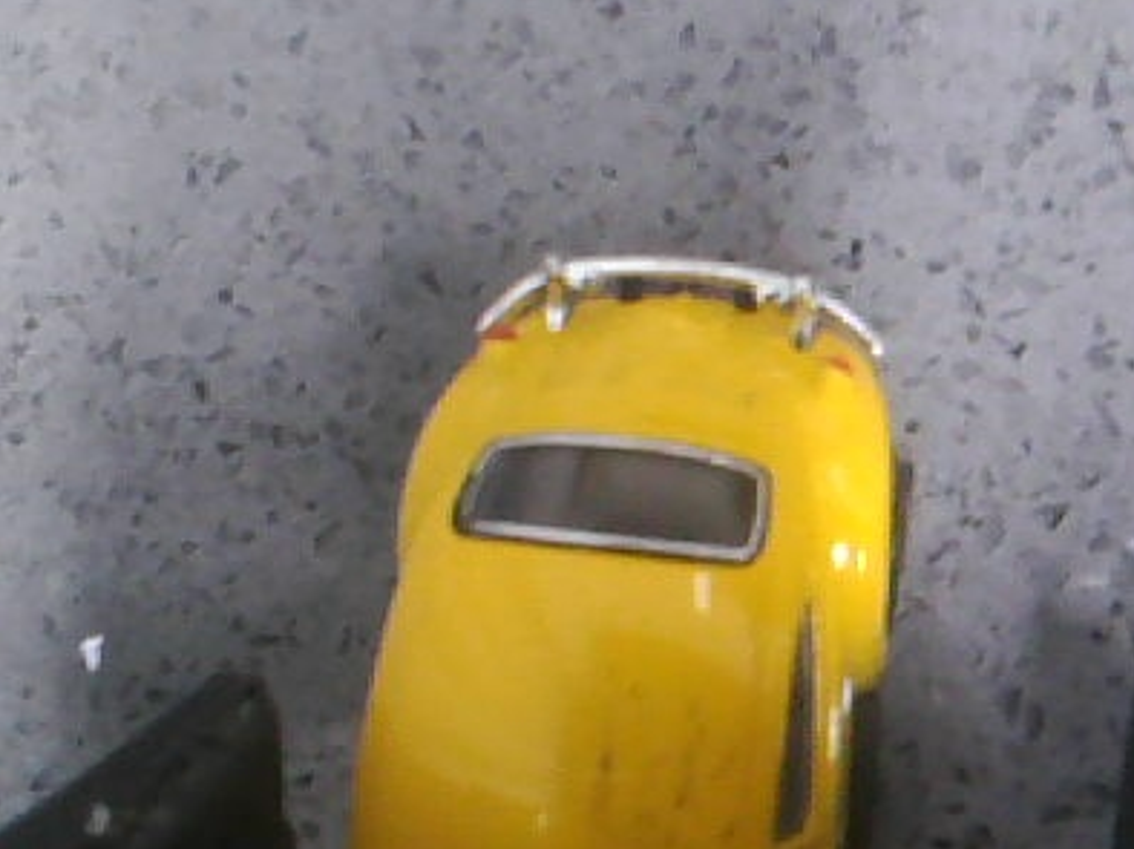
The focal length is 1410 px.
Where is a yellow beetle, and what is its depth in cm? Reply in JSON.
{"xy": [634, 643], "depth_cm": 10.7}
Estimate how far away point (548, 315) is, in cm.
12.8
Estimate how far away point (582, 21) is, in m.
0.150
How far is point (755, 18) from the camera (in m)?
0.147
